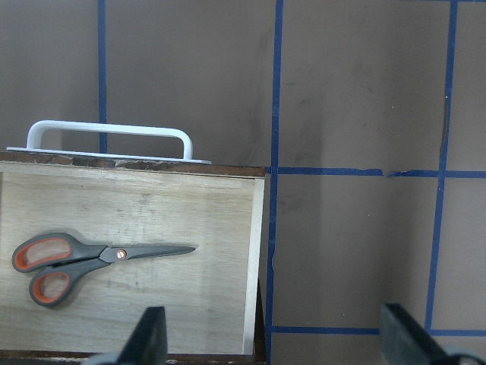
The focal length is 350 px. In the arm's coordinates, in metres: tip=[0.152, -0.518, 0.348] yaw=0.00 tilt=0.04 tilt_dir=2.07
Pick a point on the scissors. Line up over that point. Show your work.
Scissors: pixel (66, 258)
Where the gripper would land: (261, 229)
Error right in the picture ≈ -0.214 m
Error up in the picture ≈ -0.035 m
Picture right, in the arm's axes = (cos(yaw), sin(yaw)) = (cos(0.00), sin(0.00)) = (1.000, 0.000)
Picture up, in the arm's axes = (-sin(yaw), cos(yaw)) = (0.000, 1.000)
Move = error right · picture right + error up · picture up = -0.214 · (1.000, 0.000) + (-0.035) · (0.000, 1.000) = (-0.214, -0.035) m
Target = tip + move = (0.152, -0.518) + (-0.214, -0.035) = (-0.062, -0.553) m
Length of the move = √((-0.214)² + (-0.035)²) = 0.217 m
Lined up to begin with (within 0.02 m)? 0.217 ≥ 0.02, so no
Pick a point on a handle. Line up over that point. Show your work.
Handle: pixel (51, 249)
Where the gripper would land: (261, 229)
Error right in the picture ≈ -0.233 m
Error up in the picture ≈ -0.024 m
Picture right, in the arm's axes = (cos(yaw), sin(yaw)) = (cos(0.00), sin(0.00)) = (1.000, 0.000)
Picture up, in the arm's axes = (-sin(yaw), cos(yaw)) = (0.000, 1.000)
Move = error right · picture right + error up · picture up = -0.233 · (1.000, 0.000) + (-0.024) · (0.000, 1.000) = (-0.233, -0.024) m
Target = tip + move = (0.152, -0.518) + (-0.233, -0.024) = (-0.081, -0.542) m
Length of the move = √((-0.233)² + (-0.024)²) = 0.234 m
Lined up to begin with (within 0.02 m)? 0.234 ≥ 0.02, so no
